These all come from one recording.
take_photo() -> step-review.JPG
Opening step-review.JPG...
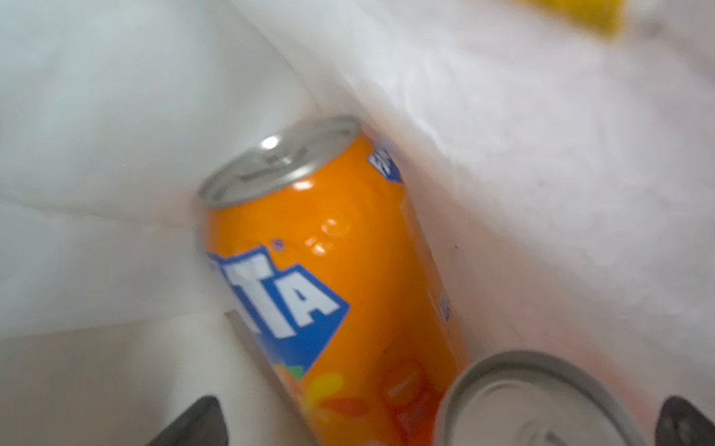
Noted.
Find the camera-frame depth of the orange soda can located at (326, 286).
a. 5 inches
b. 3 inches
a.

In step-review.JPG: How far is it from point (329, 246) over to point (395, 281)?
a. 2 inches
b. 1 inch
b.

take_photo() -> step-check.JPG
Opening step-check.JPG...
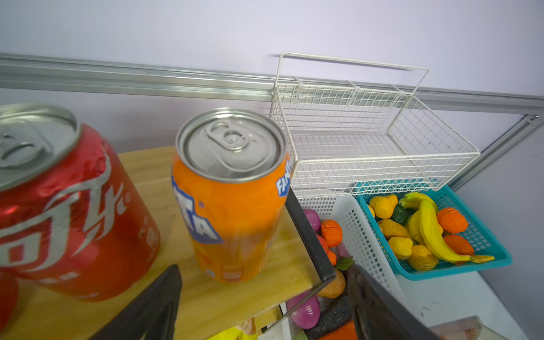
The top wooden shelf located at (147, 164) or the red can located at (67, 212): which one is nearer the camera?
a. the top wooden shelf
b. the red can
b.

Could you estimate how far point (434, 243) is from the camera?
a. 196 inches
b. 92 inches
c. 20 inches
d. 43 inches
c.

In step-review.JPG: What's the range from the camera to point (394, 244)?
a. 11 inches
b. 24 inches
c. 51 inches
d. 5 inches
d.

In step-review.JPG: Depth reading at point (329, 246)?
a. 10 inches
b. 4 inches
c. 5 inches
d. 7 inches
c.

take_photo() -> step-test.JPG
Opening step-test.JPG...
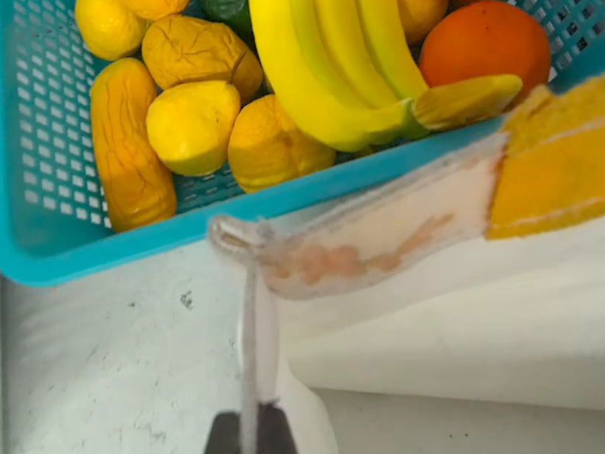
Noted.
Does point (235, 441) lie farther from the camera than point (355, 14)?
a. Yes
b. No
b.

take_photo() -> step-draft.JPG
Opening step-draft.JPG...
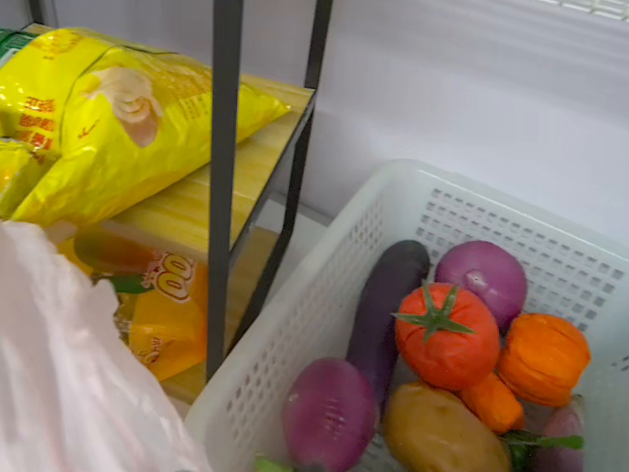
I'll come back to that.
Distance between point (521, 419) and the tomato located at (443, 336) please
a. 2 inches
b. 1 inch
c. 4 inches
c.

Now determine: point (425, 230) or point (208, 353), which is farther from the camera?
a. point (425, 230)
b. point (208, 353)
a.

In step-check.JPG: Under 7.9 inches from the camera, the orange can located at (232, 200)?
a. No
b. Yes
b.

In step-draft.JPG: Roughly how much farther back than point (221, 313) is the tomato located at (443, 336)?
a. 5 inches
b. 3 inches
b.

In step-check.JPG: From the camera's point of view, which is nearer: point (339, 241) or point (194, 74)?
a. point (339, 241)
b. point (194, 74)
b.

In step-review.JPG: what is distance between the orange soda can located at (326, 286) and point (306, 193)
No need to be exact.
1 inch

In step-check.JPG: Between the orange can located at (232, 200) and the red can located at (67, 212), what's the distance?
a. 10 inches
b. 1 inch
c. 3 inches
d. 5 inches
c.

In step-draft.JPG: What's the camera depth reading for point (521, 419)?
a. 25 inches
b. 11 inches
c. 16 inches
c.

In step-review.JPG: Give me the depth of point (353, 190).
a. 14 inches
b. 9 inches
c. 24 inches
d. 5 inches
d.

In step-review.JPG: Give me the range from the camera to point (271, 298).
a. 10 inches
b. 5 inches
b.

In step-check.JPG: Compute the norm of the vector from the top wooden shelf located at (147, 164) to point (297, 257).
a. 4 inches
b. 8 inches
b.

